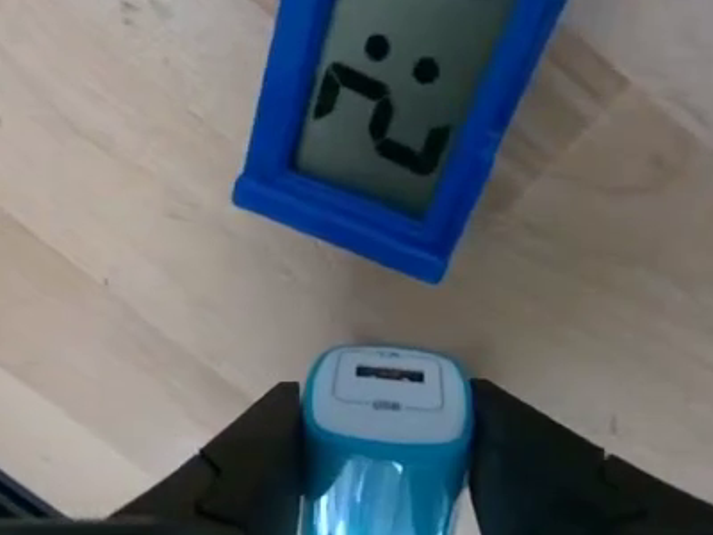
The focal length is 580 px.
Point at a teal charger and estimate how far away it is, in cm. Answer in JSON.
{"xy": [385, 464], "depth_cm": 8.7}
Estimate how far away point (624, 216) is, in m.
0.09
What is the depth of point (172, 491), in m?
0.06
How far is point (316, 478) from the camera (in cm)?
9.1
